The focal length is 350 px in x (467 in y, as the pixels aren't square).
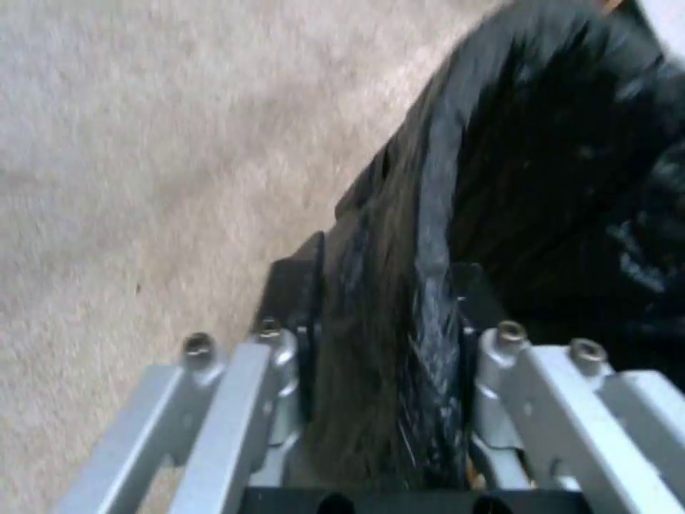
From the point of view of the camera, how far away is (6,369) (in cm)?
29.1

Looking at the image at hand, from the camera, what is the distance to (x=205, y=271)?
348 millimetres

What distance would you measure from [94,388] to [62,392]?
0.94 inches

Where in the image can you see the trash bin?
(542,143)

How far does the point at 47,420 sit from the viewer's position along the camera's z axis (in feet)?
0.96

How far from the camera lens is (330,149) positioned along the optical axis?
16.76 inches

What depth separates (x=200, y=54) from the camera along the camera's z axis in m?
0.39

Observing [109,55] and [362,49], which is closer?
[109,55]

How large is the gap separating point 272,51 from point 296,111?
66 millimetres

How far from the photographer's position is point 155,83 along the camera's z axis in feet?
1.21

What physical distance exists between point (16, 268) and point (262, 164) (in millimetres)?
236

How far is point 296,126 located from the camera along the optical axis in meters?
0.41

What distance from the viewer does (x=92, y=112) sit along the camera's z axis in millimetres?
348

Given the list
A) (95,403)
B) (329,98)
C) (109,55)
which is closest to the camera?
(95,403)

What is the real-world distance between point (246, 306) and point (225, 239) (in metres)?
0.06

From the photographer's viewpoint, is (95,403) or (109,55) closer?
(95,403)

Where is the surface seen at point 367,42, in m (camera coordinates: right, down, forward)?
(0.033, -0.233, 0.494)

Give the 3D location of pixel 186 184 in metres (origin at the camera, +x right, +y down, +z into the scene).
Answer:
(-0.163, -0.059, 0.358)
